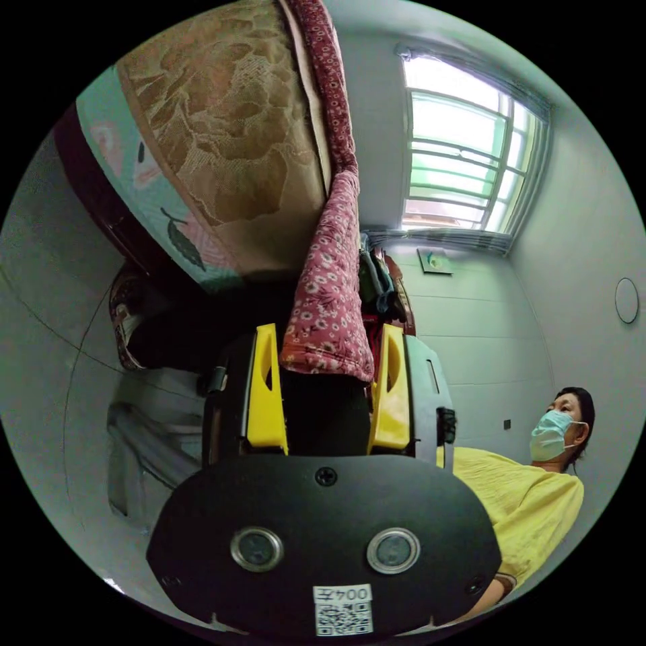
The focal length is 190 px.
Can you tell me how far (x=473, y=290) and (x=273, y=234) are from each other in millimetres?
2989

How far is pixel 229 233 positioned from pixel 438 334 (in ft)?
7.890

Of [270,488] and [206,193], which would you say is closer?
[270,488]

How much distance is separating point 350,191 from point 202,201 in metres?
0.251

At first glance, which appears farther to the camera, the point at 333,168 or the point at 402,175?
the point at 402,175

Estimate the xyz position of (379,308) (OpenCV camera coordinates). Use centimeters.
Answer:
(44.7, -17.5, 152.1)

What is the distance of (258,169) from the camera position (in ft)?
0.558

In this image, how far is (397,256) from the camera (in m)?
2.652

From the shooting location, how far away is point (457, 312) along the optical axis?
2142 millimetres

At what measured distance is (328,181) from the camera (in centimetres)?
28.0

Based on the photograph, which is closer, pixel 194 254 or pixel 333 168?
pixel 194 254

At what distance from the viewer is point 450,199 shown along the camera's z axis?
6.831 feet

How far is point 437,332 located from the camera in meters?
2.094

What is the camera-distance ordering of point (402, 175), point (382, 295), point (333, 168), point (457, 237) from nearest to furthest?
point (333, 168) → point (382, 295) → point (402, 175) → point (457, 237)

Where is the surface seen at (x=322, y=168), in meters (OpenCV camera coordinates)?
(-0.003, -0.244, 0.227)

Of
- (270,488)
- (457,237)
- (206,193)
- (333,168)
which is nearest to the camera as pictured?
(270,488)

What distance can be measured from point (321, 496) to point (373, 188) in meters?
2.893

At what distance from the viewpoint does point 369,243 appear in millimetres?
2599

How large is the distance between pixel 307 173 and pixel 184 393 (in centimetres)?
86.7

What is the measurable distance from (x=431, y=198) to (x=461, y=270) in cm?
117.0

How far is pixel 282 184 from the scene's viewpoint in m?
0.201

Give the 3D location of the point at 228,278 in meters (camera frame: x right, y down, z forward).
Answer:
(-0.184, -0.098, 0.328)

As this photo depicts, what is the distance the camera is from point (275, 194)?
20.9cm
